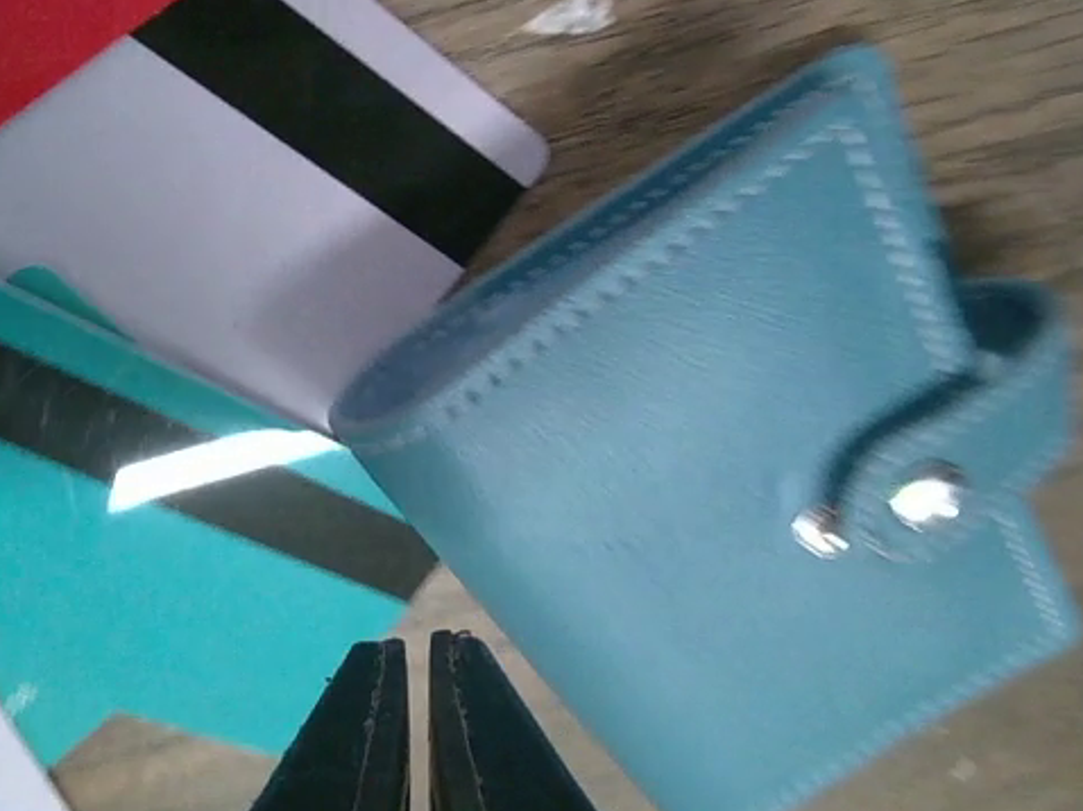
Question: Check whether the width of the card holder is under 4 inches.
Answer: yes

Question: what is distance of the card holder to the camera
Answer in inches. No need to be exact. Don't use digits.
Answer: four inches

